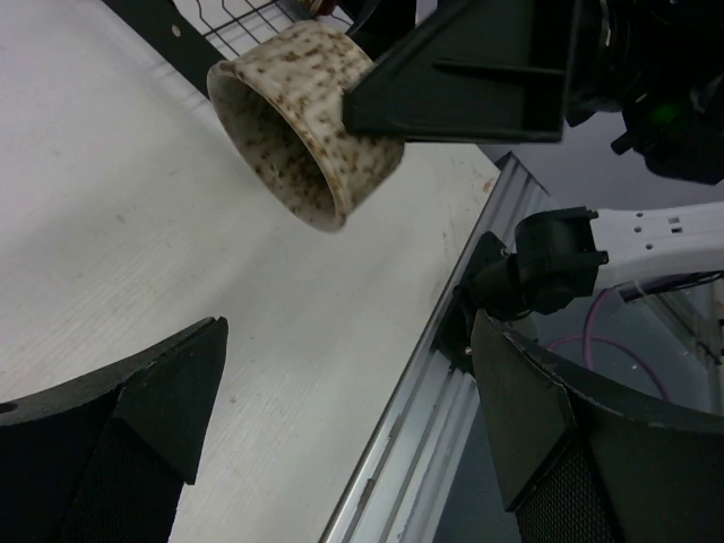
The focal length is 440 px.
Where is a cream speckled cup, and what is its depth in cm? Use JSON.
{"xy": [277, 95], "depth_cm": 13.1}
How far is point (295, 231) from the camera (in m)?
0.418
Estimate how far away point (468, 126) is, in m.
0.157
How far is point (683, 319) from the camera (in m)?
0.829
